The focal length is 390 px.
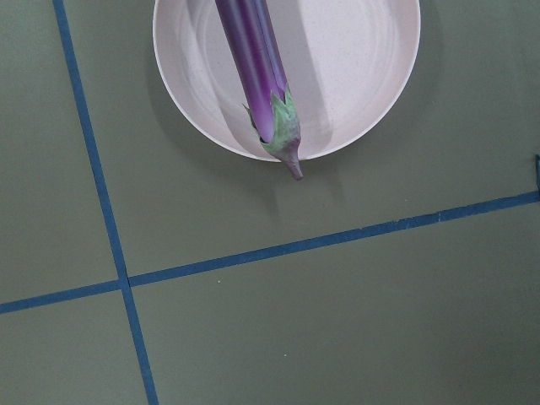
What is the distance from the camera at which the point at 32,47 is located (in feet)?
1.25

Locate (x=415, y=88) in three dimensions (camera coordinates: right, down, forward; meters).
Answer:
(0.133, -0.107, 0.358)

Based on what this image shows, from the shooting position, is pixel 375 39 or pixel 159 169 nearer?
pixel 375 39

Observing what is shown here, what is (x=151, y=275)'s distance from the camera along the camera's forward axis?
0.39m

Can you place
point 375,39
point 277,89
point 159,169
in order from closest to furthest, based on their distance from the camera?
1. point 277,89
2. point 375,39
3. point 159,169

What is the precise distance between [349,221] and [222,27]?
215 millimetres

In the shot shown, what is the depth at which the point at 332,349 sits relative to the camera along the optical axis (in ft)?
1.25

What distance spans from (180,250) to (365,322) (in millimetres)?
192

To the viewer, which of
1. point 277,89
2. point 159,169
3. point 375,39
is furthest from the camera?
point 159,169

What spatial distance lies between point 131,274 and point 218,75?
0.21 meters

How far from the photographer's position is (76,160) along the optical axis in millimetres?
385

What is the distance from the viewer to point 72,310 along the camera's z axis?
39.6 centimetres

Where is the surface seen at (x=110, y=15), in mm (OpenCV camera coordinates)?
(-153, -181, 374)

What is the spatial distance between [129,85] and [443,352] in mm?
393

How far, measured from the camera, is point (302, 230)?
0.37 metres

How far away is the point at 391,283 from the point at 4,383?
1.345ft

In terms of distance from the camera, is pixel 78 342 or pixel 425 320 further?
pixel 78 342

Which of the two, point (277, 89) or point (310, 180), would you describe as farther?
point (310, 180)

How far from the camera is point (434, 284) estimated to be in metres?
0.37

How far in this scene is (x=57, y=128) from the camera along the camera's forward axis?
384 mm

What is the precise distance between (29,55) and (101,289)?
241mm

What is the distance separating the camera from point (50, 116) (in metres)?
0.38

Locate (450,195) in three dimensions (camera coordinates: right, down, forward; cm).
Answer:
(16.6, -0.9, 36.2)
